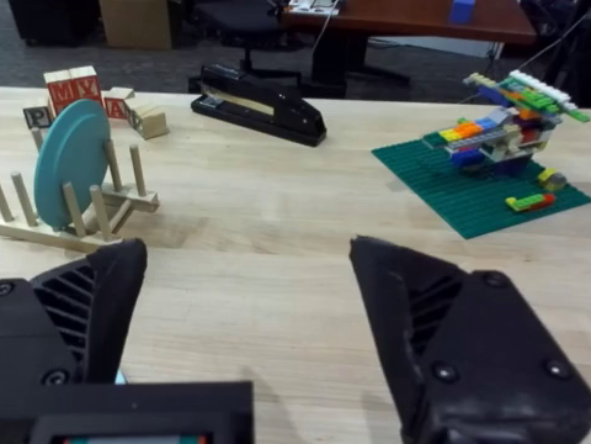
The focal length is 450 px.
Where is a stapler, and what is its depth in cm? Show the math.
Location: (241, 99)
Endpoints: (255, 129), (269, 82)
Size in pixels = √((269 - 255)² + (129 - 82)²) = 49 px
Real size ≈ 5.8 cm
Distance = focal length · real size / size in pixels = 450 · 5.8 / 49 = 53.3 cm
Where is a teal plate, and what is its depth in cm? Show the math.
Location: (72, 156)
Endpoints: (56, 228), (87, 100)
Size in pixels = √((87 - 56)² + (228 - 100)²) = 132 px
Real size ≈ 10.9 cm
Distance = focal length · real size / size in pixels = 450 · 10.9 / 132 = 37.2 cm
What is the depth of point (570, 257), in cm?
39.7
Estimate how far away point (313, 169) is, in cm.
50.2
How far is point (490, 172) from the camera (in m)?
0.49
